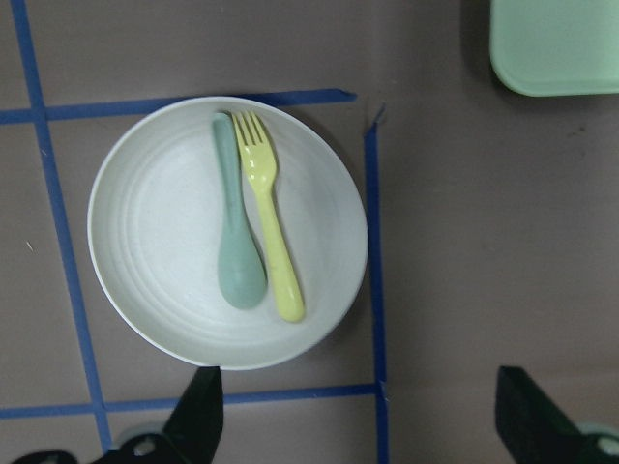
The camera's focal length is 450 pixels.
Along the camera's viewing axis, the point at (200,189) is 33.9 centimetres out.
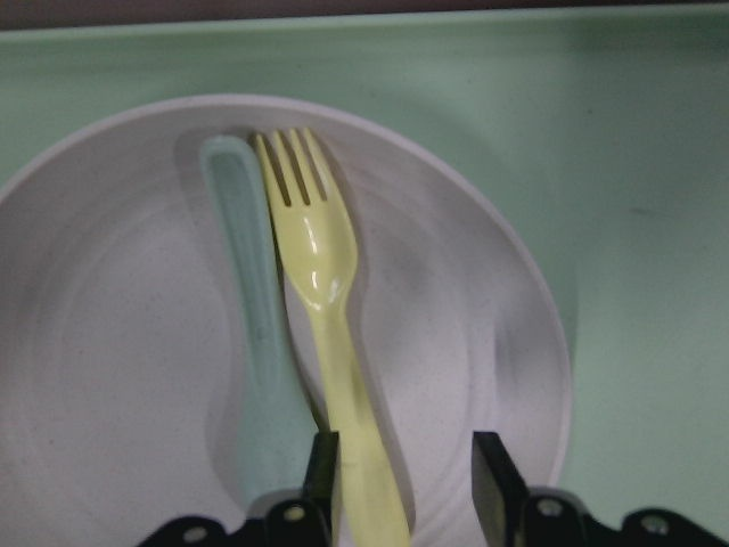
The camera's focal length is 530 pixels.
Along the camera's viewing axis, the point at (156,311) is 17.6 centimetres out.
